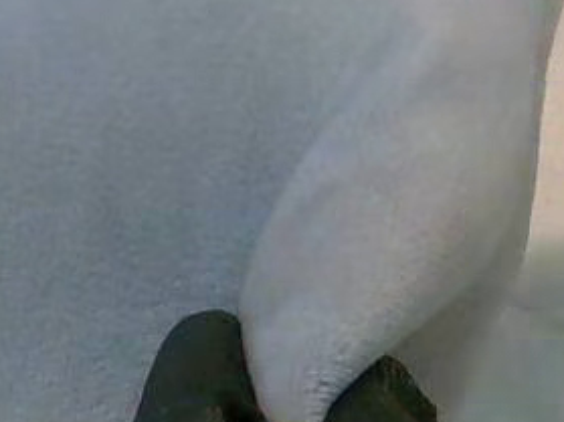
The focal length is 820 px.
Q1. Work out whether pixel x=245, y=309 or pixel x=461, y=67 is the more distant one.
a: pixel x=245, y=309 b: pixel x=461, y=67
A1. b: pixel x=461, y=67

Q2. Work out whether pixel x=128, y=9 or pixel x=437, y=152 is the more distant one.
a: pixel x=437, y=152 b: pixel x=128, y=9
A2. b: pixel x=128, y=9

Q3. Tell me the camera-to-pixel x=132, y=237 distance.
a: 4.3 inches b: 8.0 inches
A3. a: 4.3 inches

